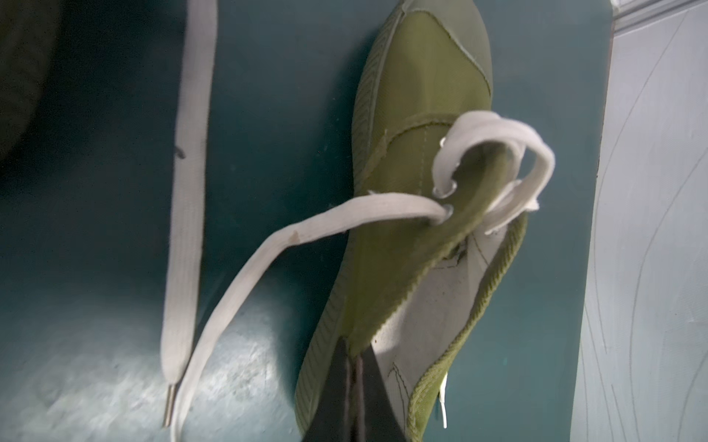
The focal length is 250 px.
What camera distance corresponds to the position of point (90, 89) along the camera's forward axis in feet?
0.309

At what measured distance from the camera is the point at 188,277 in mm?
113

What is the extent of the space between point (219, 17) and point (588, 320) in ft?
1.940

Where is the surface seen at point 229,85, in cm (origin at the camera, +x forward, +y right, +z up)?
(11.8, -5.8, 5.7)

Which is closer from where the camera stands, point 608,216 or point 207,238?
point 207,238

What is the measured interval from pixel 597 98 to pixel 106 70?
546 mm

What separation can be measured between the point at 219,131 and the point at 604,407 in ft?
2.009

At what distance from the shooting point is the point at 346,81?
0.491 feet

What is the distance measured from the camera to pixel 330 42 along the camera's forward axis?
143mm

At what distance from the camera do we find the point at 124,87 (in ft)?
0.325

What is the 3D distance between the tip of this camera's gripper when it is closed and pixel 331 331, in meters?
0.018

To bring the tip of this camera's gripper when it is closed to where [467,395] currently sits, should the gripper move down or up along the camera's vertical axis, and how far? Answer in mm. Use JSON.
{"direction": "down", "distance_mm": 104}

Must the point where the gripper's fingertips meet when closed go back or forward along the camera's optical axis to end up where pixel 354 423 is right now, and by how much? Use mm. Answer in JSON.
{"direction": "back", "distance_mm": 32}

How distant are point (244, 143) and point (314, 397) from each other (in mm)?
115

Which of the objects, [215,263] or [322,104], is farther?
[322,104]

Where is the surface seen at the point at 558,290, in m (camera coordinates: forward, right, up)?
(0.321, 0.270, -0.092)

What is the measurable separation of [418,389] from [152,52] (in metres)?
0.181

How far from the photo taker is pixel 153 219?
0.346ft

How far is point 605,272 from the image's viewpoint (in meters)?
0.399

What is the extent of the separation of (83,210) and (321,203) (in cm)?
9.9

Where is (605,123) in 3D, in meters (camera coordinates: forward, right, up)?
(0.422, 0.436, 0.145)

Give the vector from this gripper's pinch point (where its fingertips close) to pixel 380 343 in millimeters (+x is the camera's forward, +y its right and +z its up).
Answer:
(30, 15, -11)

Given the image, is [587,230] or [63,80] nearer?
[63,80]

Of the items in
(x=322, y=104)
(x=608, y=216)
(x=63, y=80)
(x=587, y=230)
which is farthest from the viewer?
(x=608, y=216)

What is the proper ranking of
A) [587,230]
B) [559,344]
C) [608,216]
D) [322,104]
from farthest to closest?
[608,216], [587,230], [559,344], [322,104]

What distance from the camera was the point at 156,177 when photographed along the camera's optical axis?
4.15 inches

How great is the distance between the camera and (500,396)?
0.836ft
